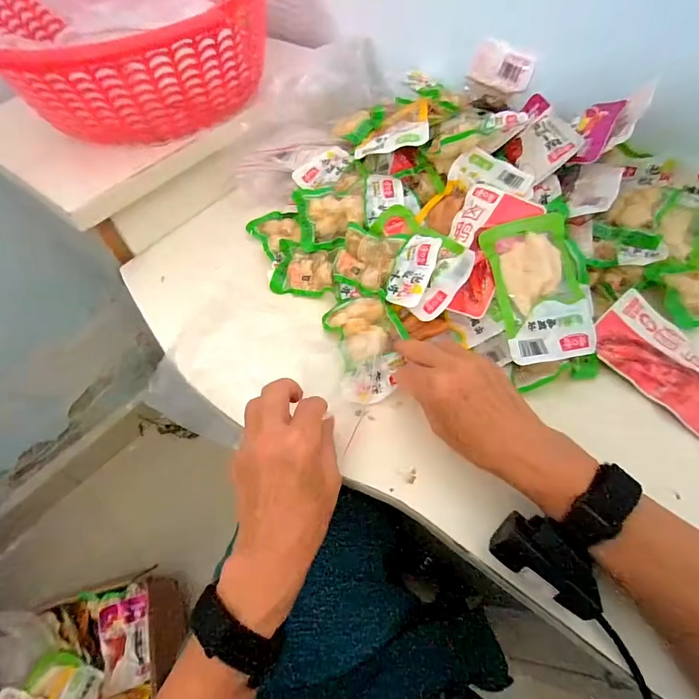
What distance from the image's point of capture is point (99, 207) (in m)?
0.439

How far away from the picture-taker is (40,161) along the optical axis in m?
0.546

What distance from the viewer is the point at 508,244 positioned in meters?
0.390

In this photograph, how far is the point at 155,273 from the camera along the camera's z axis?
49.7cm

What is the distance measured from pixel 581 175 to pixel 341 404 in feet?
1.135

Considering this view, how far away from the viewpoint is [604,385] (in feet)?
1.243

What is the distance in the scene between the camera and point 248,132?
51.5 cm

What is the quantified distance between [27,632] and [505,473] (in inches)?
36.03

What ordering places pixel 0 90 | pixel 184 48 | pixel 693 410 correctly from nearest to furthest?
pixel 693 410
pixel 184 48
pixel 0 90

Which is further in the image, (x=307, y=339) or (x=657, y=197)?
(x=657, y=197)

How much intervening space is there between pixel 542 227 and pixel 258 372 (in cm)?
30.4

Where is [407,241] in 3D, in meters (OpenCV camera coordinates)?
(0.061, -0.115, 0.428)

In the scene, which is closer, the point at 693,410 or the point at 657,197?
the point at 693,410

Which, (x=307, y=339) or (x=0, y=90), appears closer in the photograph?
(x=307, y=339)

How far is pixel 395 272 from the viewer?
421mm

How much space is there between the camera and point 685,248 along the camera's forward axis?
439mm

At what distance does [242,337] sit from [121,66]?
282 millimetres

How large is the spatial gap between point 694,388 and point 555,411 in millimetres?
116

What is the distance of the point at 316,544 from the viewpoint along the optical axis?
280 mm

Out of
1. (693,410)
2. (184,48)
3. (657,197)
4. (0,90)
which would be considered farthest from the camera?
(0,90)

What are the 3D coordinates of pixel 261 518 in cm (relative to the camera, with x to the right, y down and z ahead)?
(-5.9, 11.3, 27.1)

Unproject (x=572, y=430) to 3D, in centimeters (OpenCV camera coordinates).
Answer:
(21.3, 7.8, 38.8)

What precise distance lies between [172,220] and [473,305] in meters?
0.397
